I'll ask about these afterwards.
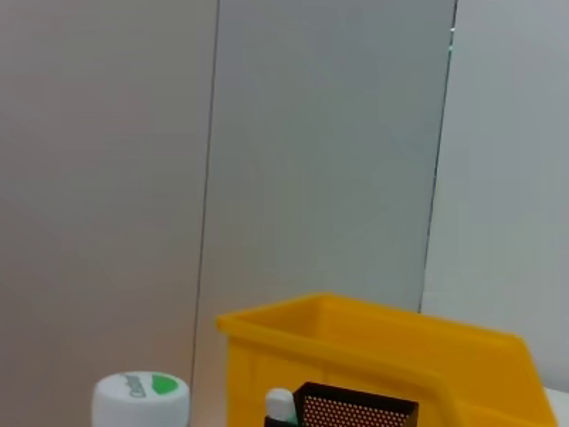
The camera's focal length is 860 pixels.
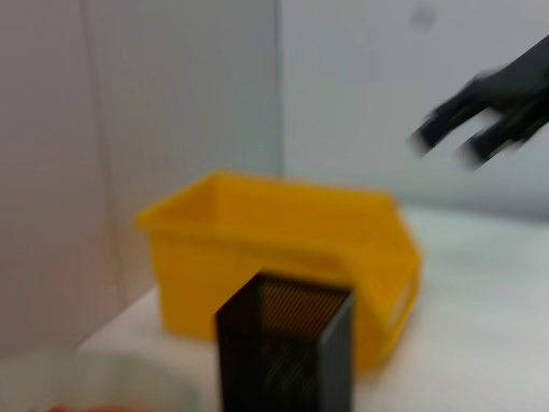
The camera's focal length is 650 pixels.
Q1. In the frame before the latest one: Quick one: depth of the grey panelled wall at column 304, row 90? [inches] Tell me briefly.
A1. About 30.0 inches from the camera.

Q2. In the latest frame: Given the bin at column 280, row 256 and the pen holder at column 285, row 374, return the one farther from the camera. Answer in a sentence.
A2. The bin is more distant.

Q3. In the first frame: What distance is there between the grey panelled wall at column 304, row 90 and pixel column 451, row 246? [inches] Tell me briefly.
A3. Around 13.1 inches, point to point.

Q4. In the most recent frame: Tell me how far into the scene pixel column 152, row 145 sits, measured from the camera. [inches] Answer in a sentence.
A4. I'd say 25.2 inches.

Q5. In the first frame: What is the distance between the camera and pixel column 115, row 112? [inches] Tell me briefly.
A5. Looks like 23.1 inches.

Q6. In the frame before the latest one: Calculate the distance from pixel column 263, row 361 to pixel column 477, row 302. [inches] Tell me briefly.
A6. Best guess: 17.7 inches.

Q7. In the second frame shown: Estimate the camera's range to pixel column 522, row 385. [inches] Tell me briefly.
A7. Estimated at 19.9 inches.

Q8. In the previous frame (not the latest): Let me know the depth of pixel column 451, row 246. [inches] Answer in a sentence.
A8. I'd say 39.4 inches.

